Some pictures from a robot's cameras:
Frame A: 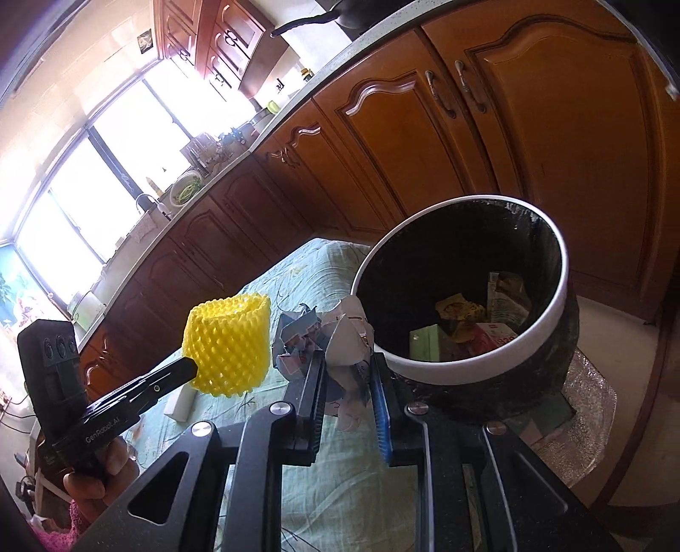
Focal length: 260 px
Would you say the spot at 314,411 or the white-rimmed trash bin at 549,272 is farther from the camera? white-rimmed trash bin at 549,272
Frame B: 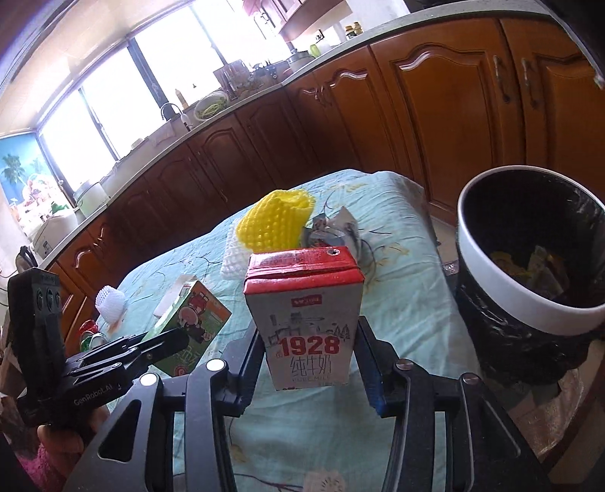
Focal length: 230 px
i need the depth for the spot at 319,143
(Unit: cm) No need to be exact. 139
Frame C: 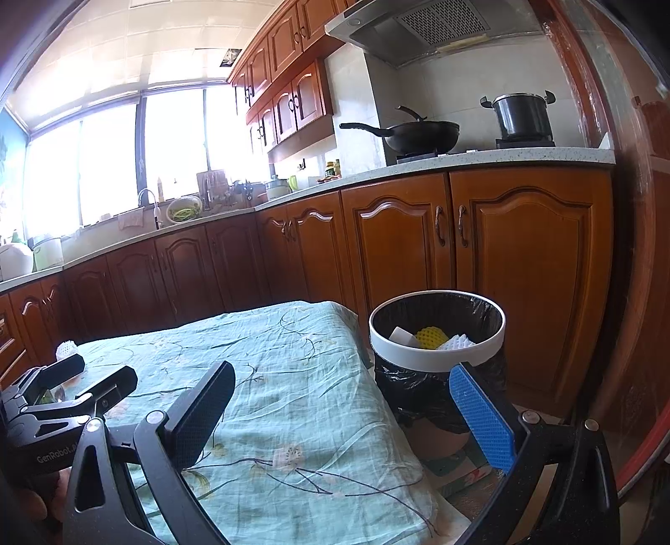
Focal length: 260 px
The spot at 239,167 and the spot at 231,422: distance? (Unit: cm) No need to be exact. 245
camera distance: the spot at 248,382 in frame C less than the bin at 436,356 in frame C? Nope
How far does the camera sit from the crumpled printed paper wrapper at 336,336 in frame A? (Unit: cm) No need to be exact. 11
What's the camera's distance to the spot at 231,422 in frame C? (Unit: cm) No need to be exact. 23
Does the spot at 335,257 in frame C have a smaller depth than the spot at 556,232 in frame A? Nope
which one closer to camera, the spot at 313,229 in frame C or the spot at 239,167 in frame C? spot at 313,229 in frame C
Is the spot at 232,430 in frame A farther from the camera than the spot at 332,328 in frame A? Nope
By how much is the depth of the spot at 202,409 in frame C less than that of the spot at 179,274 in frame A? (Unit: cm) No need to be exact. 130
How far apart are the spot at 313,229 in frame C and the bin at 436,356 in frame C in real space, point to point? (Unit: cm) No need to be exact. 100
